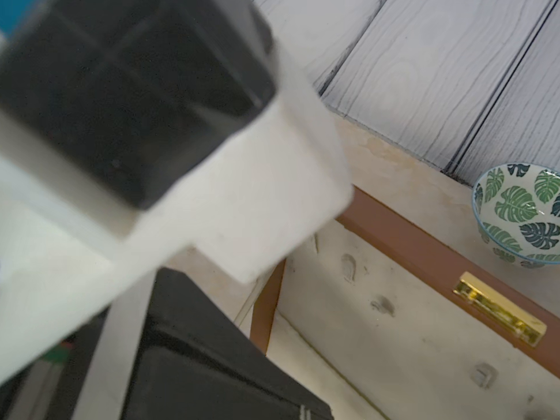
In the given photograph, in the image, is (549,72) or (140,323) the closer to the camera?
(140,323)

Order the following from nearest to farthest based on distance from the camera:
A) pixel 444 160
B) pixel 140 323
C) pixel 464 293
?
pixel 140 323 → pixel 464 293 → pixel 444 160

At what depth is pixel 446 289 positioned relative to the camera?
15.2cm

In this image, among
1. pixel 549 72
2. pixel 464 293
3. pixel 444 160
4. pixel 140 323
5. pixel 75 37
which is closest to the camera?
pixel 75 37

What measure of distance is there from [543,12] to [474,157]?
0.476 ft

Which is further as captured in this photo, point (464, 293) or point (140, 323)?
point (464, 293)

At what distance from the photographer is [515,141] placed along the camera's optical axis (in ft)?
1.36

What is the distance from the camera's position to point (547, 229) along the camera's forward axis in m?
0.39

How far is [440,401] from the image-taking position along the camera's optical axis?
0.616 feet

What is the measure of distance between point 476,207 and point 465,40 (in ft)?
0.57

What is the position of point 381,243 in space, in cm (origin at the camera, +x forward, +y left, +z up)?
(16.9, -4.6, -1.5)

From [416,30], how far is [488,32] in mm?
81

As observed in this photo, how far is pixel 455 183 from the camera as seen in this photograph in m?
0.46

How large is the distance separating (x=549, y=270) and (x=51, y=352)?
17.62 inches

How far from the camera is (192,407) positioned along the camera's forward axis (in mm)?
92

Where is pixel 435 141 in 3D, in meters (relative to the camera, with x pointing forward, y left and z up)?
(0.475, -0.194, 0.078)

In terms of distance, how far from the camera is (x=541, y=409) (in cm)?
14.2

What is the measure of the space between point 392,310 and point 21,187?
166 millimetres

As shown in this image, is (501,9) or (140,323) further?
(501,9)

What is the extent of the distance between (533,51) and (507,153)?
98 mm

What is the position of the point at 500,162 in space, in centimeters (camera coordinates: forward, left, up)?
(43.3, -25.4, 4.9)

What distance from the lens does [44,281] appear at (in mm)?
71

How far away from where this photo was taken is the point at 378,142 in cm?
50.9
